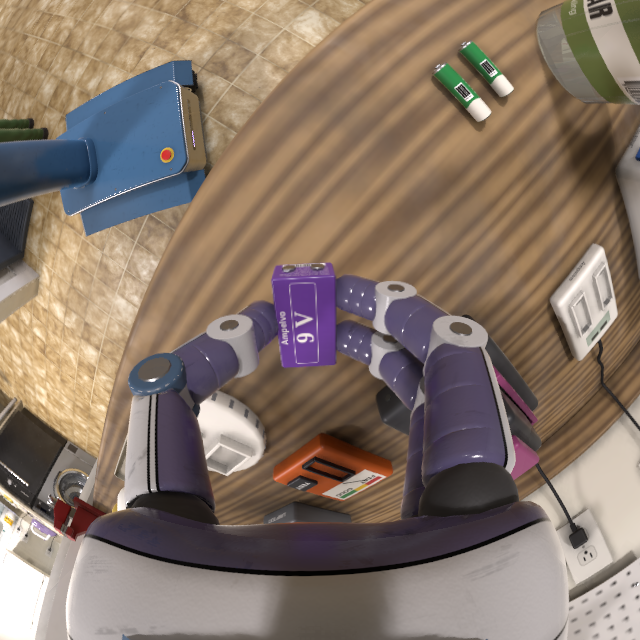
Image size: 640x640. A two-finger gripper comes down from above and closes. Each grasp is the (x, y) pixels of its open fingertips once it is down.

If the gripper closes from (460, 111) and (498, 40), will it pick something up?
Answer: No

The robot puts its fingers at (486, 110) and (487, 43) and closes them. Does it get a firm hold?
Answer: No

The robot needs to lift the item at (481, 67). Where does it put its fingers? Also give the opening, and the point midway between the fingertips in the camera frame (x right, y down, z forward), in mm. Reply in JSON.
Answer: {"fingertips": [[471, 81], [494, 60]], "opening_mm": 35, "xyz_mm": [119, -182, 122]}

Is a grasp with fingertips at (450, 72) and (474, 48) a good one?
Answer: No

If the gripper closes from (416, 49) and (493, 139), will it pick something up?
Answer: Yes

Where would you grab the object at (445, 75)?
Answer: [[445, 106], [471, 80]]

